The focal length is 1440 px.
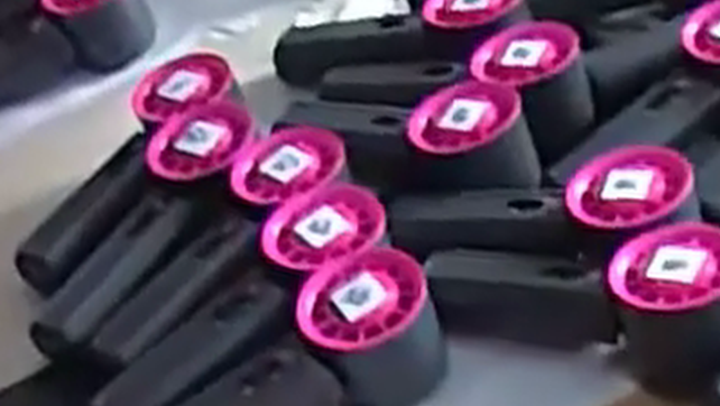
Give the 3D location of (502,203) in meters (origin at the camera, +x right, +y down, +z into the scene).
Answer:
(0.070, 0.000, 0.699)

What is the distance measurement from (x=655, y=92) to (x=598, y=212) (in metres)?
0.112

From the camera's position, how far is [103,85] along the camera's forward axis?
0.941 m

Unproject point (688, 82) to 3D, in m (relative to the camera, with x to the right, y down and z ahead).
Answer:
(0.168, -0.062, 0.727)

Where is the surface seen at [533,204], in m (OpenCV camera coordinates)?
(0.083, 0.001, 0.688)

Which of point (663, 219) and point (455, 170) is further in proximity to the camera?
point (455, 170)

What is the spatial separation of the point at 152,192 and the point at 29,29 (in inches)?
9.33

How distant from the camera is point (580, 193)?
66.0 cm

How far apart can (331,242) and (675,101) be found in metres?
0.196

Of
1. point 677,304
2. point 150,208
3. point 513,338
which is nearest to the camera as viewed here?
point 677,304

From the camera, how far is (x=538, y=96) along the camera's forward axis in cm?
78.8

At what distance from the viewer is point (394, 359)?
0.651 meters

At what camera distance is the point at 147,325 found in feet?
2.257

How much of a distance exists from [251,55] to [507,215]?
30.0 cm

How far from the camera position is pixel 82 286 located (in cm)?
72.9

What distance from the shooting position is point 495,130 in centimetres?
70.3

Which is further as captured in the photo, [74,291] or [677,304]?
[74,291]

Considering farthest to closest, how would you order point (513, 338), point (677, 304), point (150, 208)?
point (150, 208)
point (513, 338)
point (677, 304)

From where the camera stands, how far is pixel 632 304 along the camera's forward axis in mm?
600

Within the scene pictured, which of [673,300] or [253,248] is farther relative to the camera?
[253,248]

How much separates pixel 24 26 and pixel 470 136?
14.08 inches

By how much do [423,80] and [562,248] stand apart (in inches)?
6.95

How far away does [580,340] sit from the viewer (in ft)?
2.112
